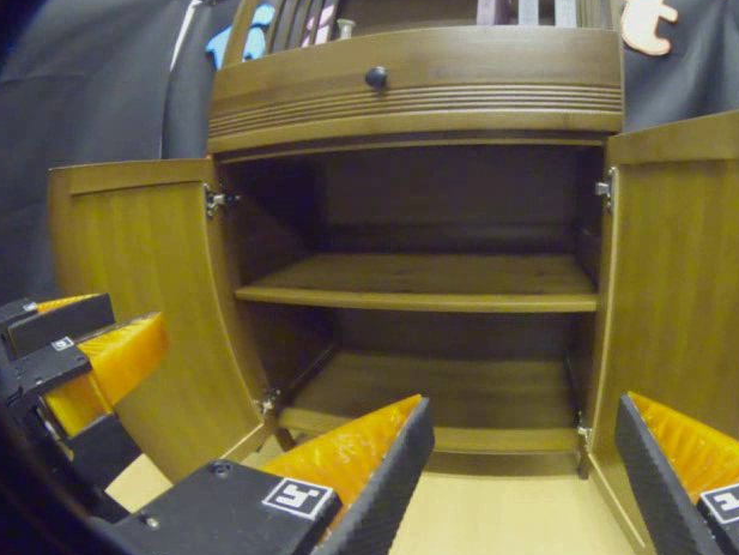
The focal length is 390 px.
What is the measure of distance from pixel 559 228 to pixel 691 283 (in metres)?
0.591

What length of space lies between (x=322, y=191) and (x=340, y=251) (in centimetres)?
16.9

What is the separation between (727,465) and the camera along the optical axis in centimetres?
5.9

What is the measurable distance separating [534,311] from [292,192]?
22.87 inches

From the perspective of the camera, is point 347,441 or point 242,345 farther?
point 242,345

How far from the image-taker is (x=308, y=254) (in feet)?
2.872

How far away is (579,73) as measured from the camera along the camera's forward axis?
329 millimetres

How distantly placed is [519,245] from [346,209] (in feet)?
1.370

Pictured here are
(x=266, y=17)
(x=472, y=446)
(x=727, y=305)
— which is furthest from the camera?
(x=266, y=17)

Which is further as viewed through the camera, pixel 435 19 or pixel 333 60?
pixel 435 19

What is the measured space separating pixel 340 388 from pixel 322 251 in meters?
0.366

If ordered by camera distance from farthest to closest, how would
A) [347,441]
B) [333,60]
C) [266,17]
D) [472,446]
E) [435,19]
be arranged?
[266,17], [435,19], [472,446], [333,60], [347,441]

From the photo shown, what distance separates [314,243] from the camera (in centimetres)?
92.6

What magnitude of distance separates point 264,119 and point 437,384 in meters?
0.649

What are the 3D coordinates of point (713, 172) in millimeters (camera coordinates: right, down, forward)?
(211, -78, 159)

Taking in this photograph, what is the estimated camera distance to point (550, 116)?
356mm

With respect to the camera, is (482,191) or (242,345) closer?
(242,345)

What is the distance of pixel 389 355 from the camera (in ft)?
3.101

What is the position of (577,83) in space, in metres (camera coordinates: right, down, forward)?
(0.215, -0.255, 0.333)

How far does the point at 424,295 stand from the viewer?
0.525 meters

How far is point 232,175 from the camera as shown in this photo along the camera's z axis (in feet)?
1.928

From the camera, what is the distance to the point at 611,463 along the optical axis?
373 mm

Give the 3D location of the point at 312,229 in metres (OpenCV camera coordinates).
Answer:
(-0.144, -0.124, 0.915)
